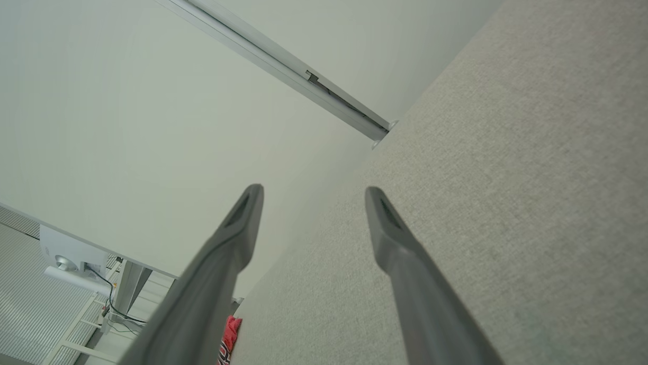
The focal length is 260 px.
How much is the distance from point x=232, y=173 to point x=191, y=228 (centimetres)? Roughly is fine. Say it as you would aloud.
Thirty-one centimetres
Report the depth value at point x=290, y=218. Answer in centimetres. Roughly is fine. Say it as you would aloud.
Eighty-eight centimetres
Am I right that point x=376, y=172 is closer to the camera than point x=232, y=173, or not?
Yes
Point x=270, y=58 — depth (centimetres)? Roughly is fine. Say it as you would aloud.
Sixty centimetres
